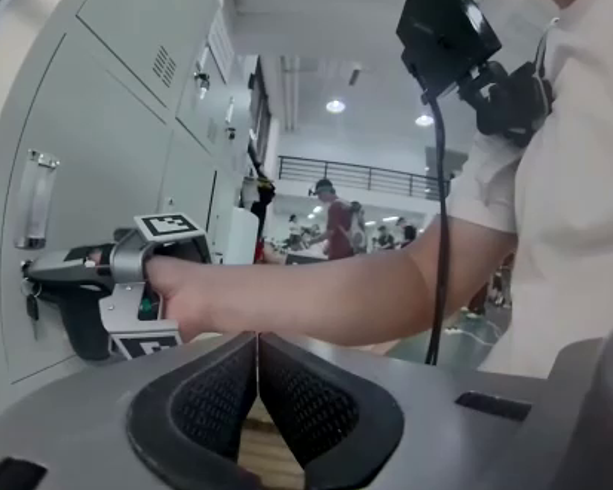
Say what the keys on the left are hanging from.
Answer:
A lock on the cabinet door.
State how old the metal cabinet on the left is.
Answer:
The cabinet's age can't be told from the photo.
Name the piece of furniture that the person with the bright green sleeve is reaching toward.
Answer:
Metal lockers; the sleeve is white, not green.
Say the depth of the door seen at 100,141.
Answer:
20.8 cm or so.
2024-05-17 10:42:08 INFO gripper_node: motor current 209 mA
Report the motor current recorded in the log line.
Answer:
The logged motor current is 209 mA.
